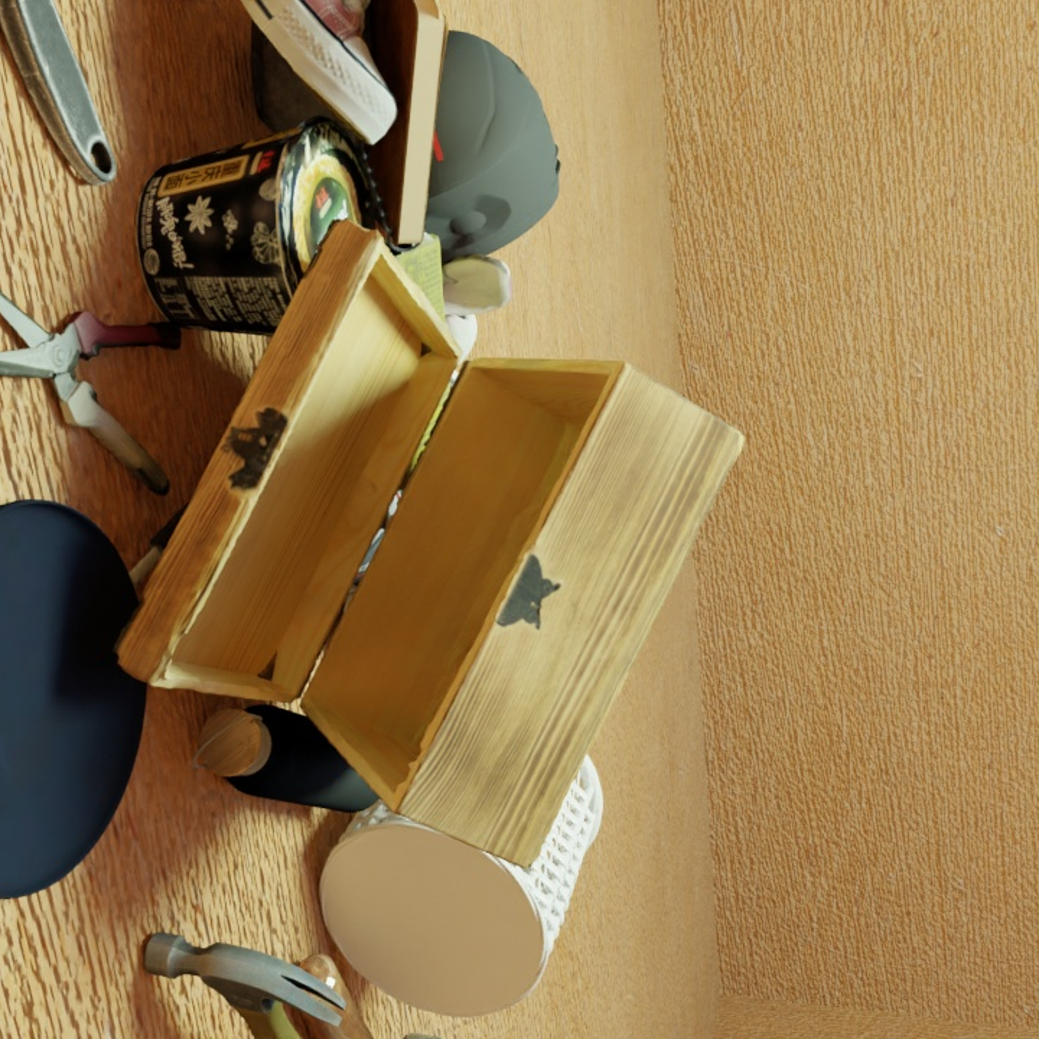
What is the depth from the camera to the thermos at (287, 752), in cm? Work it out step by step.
Edge pixels: (194, 760), (378, 797)
Physical size across the view ≈ 13.0 cm
Size in the image = √((378 - 194)² + (797 - 760)²) = 188 px
Focal length ≈ 1320 px
Distance from the camera = focal length · physical size / size in the image = 1320 · 13.0 / 188 = 91.3 cm
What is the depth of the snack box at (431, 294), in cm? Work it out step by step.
Edge pixels: (394, 248), (407, 479)
Physical size across the view ≈ 17.4 cm
Size in the image = √((407 - 394)² + (479 - 248)²) = 231 px
Distance from the camera = focal length · physical size / size in the image = 1320 · 17.4 / 231 = 99.4 cm
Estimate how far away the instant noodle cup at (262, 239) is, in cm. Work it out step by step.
Edge pixels: (143, 272), (379, 200)
Physical size across the view ≈ 15.3 cm
Size in the image = √((379 - 143)² + (272 - 200)²) = 247 px
Distance from the camera = focal length · physical size / size in the image = 1320 · 15.3 / 247 = 81.8 cm
